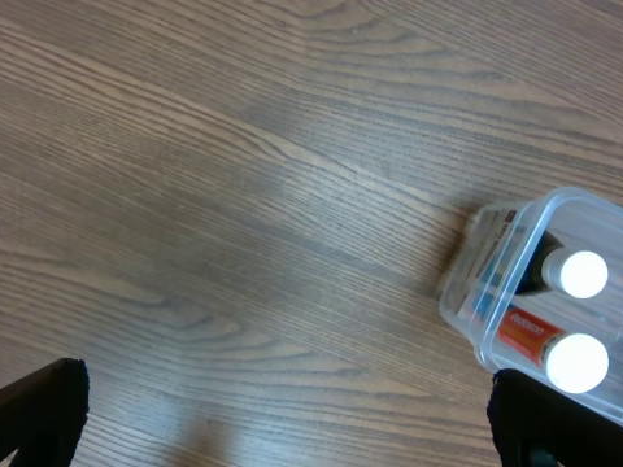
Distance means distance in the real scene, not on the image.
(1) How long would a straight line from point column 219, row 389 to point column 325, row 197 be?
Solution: roughly 19.0cm
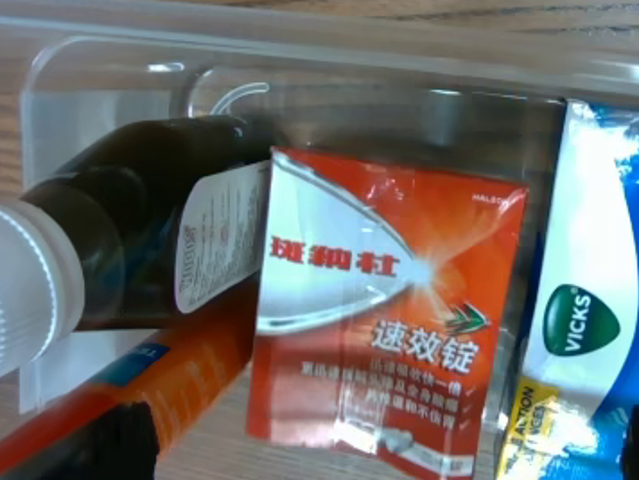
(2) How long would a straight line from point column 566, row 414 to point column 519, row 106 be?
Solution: roughly 8.9cm
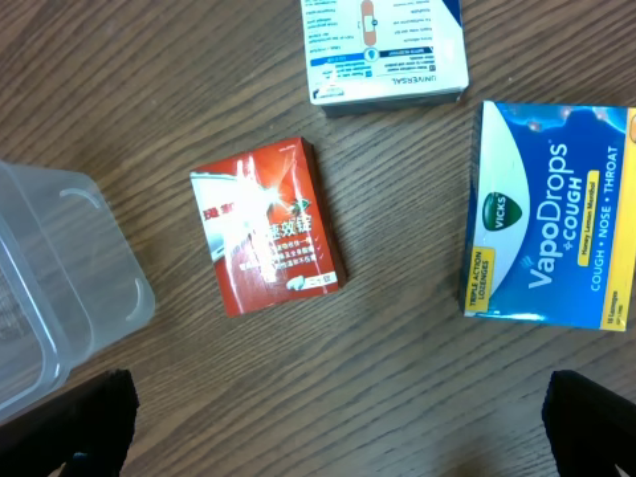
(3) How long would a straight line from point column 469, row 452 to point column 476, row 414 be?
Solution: roughly 2.5cm
